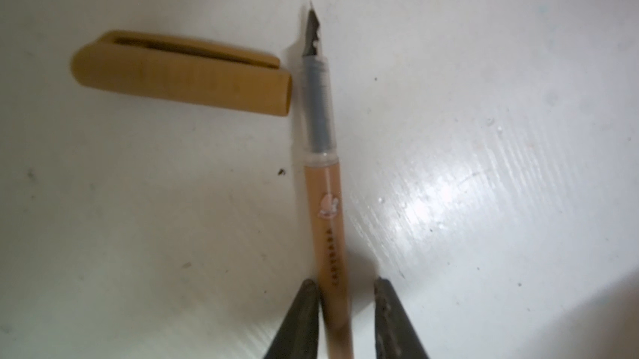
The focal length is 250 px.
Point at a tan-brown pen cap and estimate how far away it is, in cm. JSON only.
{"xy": [184, 69], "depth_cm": 7.2}
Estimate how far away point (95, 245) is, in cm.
8.7
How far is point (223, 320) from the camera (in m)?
0.097
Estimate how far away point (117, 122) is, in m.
0.081
